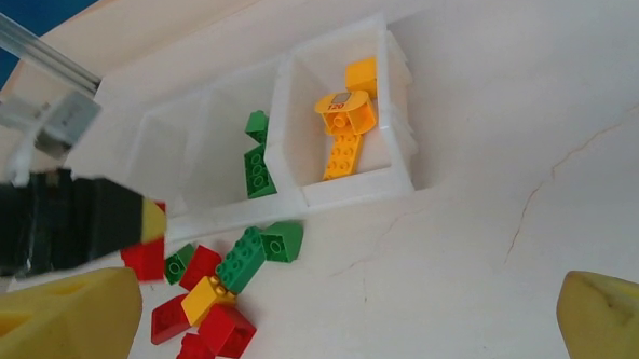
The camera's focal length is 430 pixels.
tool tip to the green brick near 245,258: 37.0 centimetres
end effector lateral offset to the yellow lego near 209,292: left 13.7 centimetres
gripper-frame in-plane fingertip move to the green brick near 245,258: left 10.5 centimetres / down 23.5 centimetres
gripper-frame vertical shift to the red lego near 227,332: down 26.2 centimetres
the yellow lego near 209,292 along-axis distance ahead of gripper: 23.9 centimetres
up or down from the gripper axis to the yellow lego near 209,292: down
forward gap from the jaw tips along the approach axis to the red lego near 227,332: 19.7 centimetres
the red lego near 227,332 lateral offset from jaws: left 11.0 centimetres
